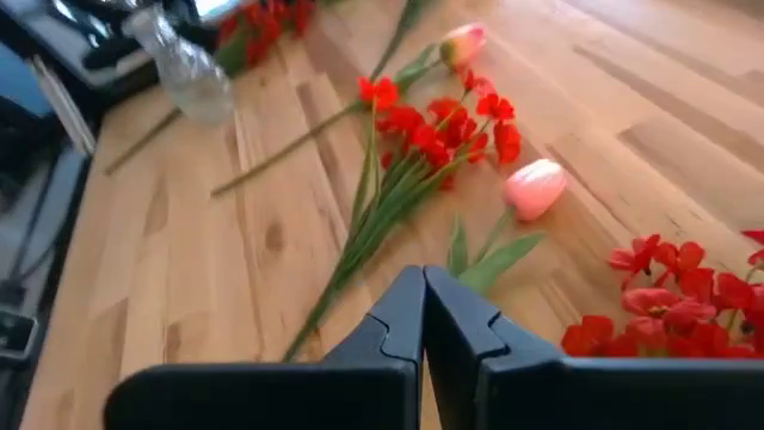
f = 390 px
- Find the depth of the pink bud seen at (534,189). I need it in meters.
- Its depth is about 0.267 meters.
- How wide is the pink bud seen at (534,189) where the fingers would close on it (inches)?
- 1.7 inches wide.
